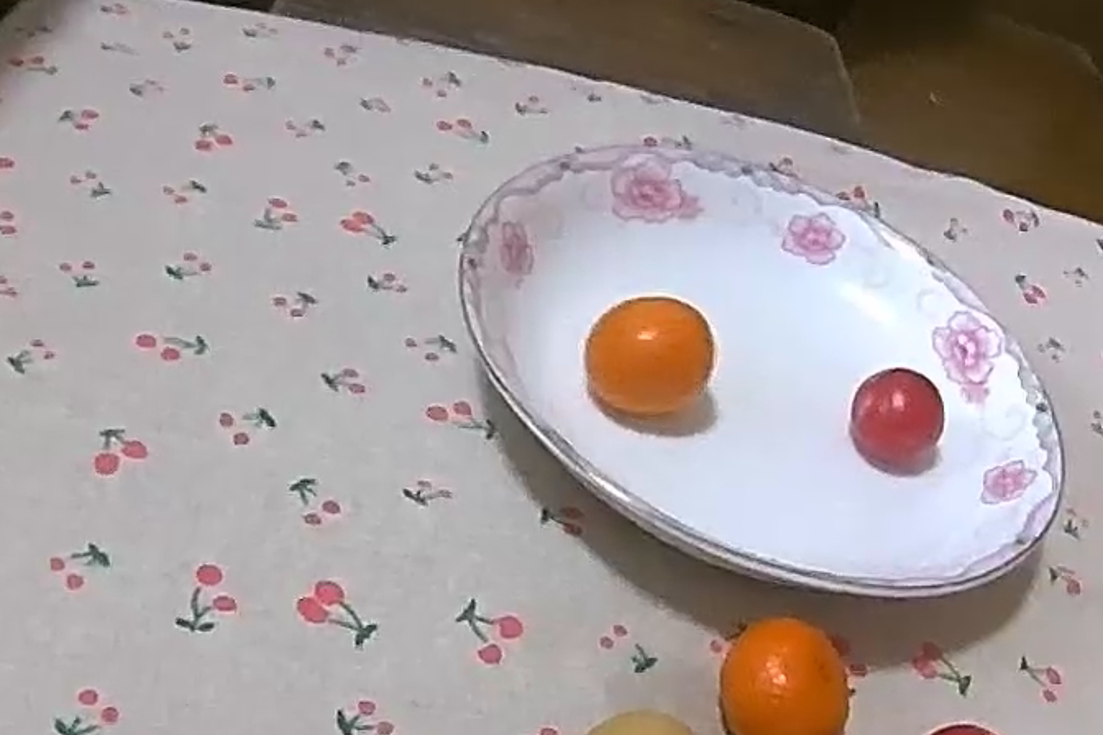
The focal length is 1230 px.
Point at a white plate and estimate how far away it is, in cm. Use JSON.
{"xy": [811, 294], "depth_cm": 40.3}
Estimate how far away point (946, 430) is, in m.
0.370
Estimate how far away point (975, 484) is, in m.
0.351
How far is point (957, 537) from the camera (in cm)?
33.3
